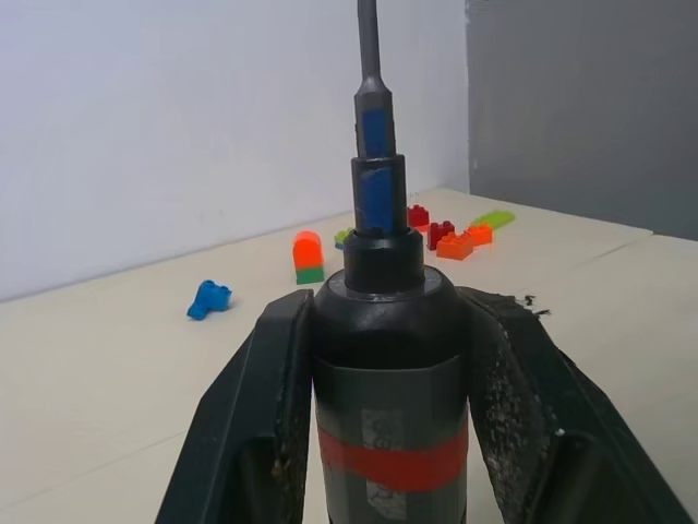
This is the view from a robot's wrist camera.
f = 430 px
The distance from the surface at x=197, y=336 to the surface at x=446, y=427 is 350 mm.
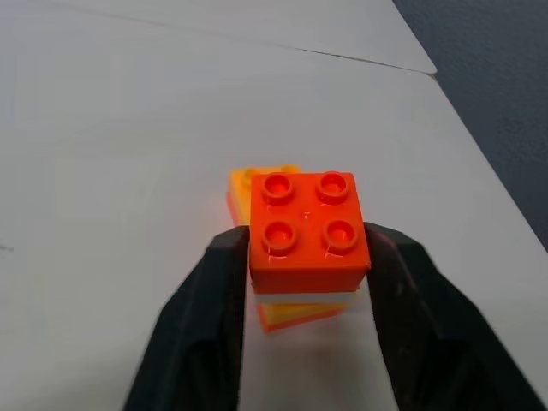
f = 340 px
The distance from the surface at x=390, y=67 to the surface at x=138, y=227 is 273 mm.
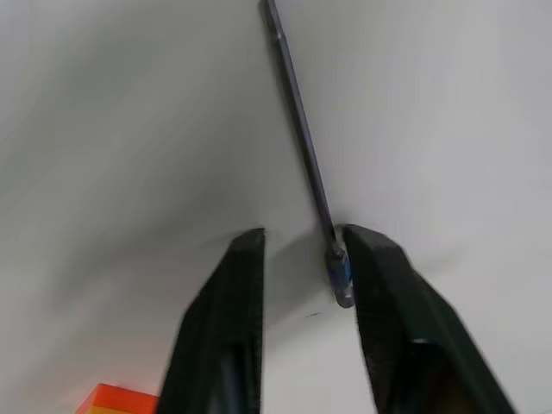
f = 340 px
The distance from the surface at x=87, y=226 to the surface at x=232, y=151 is 46 mm.
